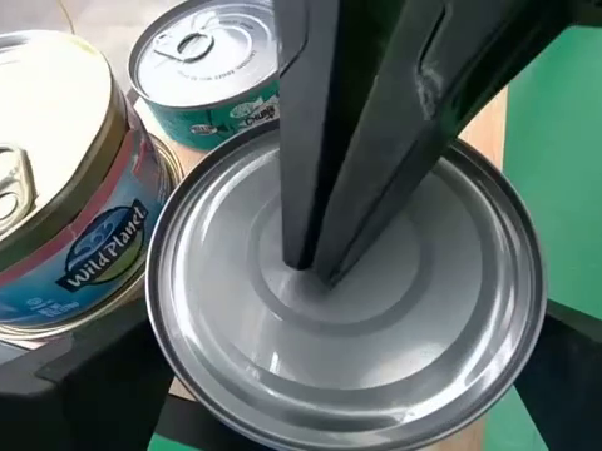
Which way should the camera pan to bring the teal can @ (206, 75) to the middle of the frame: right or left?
Left

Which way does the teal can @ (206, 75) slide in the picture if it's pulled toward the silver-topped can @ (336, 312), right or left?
Right

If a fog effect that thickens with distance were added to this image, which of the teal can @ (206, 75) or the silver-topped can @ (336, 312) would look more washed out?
The teal can

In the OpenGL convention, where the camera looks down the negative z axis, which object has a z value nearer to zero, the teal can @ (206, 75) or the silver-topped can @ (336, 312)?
The silver-topped can

